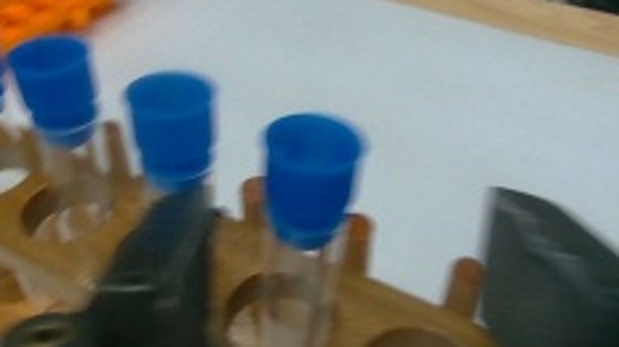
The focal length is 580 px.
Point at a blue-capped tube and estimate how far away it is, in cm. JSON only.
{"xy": [172, 97], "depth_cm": 10.6}
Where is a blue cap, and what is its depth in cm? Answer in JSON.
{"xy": [313, 142], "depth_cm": 8.2}
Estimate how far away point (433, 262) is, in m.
0.233
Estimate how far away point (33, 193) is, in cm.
14.4
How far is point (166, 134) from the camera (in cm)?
10.0
